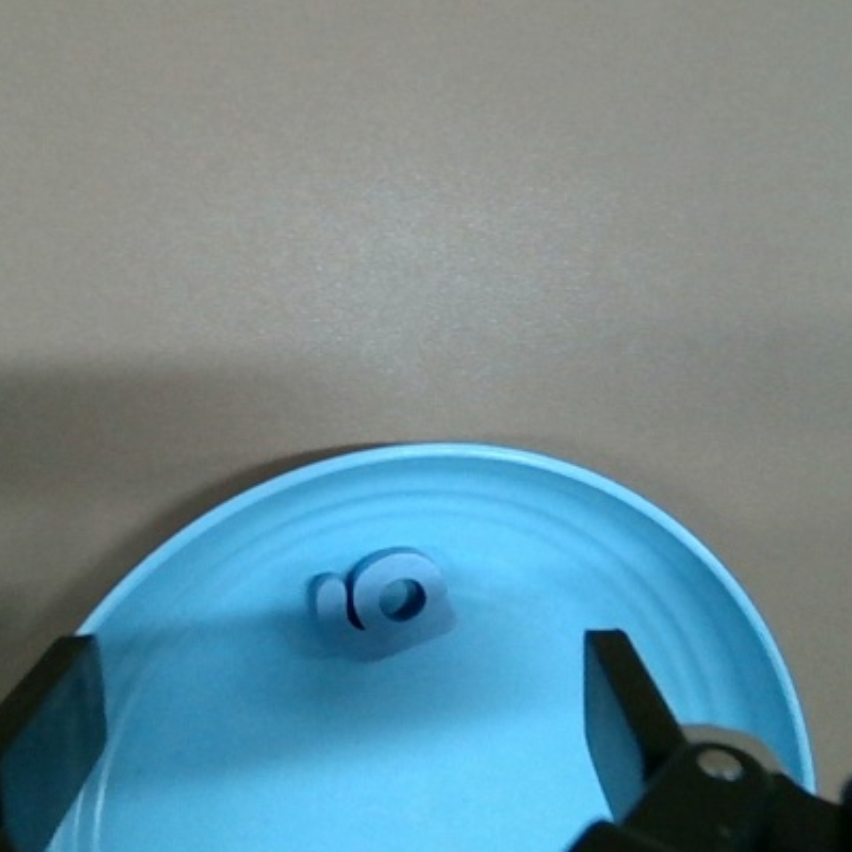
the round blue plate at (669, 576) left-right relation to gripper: Right.
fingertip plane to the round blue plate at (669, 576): 1.7 inches.
